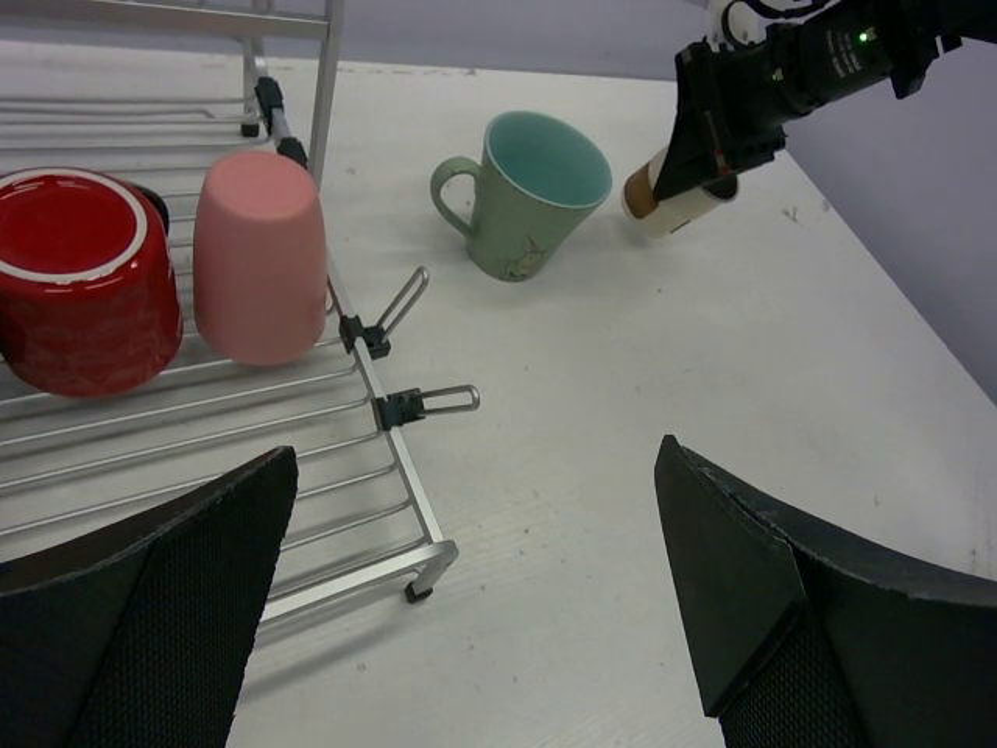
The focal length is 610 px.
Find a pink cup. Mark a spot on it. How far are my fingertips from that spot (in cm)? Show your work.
Where the fingertips would meet: pixel (474, 479), depth ≈ 14.8 cm
Pink cup: pixel (257, 229), depth ≈ 29.1 cm
Ahead = object depth - fingertip depth = 29.1 - 14.8 = 14.3 cm
Right of the fingertips ≈ -11.2 cm
Down from the fingertips ≈ -9.6 cm
Straight-line distance = √(ahead² + right² + down²) = √(14.3² + (-11.2)² + (-9.6)²) = 20.5 cm
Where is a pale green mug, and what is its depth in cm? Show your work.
Location: (541, 178)
Edges: (468, 239), (577, 130)
Apparent size = √((577 - 468)² + (239 - 130)²) = 154 px
Real size ≈ 12.6 cm
Distance from the camera = focal length × real size / apparent size = 610 × 12.6 / 154 = 49.9 cm
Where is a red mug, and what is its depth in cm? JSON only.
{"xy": [91, 320], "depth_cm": 27.5}
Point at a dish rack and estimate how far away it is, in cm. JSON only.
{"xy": [84, 463], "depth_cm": 34.5}
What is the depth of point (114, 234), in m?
0.280
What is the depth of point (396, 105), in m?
0.609
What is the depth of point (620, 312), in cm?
56.0
